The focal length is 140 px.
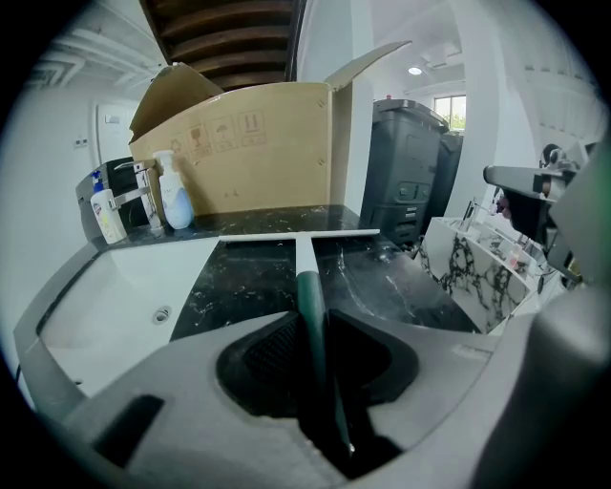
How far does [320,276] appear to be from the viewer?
0.16 m

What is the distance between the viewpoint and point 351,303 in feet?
0.43

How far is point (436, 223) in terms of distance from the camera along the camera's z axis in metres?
0.48

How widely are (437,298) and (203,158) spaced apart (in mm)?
467

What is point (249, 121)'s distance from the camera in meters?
0.22

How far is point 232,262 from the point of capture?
175 mm

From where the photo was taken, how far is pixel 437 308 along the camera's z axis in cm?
11.6

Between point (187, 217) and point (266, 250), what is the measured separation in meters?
0.23

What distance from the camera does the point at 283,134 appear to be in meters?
0.25

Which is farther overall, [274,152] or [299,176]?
[299,176]

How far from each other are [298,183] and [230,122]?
0.20m

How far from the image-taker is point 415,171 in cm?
67.3

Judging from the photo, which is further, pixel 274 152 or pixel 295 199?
pixel 295 199

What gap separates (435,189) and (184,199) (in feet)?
4.31

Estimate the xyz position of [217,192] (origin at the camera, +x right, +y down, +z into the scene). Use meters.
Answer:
(-0.224, -0.120, 0.306)

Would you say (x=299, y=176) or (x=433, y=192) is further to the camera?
(x=433, y=192)

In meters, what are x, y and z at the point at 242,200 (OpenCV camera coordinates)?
(-0.167, -0.104, 0.332)

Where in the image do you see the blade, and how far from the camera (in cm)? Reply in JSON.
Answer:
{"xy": [285, 235], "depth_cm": 21.1}
